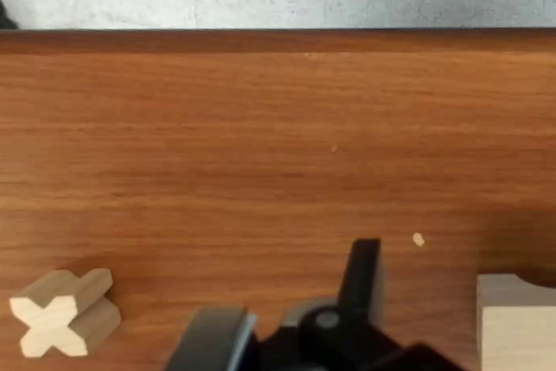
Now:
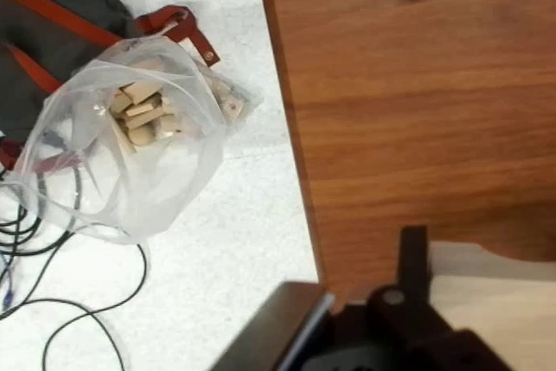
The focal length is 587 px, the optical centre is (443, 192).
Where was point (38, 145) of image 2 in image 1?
out of view
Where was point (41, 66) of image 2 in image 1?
out of view
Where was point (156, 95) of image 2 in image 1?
hidden
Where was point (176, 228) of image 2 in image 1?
hidden
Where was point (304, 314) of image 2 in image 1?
on the gripper
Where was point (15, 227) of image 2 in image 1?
out of view
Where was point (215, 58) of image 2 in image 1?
hidden
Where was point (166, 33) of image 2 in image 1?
hidden
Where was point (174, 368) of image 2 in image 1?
out of view
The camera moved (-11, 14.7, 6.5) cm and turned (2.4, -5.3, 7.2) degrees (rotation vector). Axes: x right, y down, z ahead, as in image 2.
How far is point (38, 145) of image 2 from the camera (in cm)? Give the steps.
In image 1: out of view, so can't triangulate
Depth by eye: about 71.3 cm
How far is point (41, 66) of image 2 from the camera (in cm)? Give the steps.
In image 1: out of view, so can't triangulate
Depth by eye: about 86.8 cm
